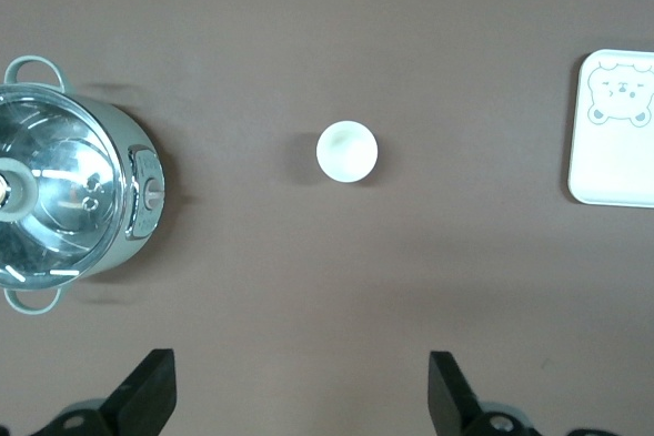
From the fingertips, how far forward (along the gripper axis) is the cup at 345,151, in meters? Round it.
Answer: 0.40 m
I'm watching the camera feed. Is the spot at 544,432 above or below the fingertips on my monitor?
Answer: below
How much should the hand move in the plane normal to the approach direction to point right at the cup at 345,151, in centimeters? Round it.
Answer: right: 3 cm; up: 11 cm
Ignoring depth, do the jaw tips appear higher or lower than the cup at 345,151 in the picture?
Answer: lower
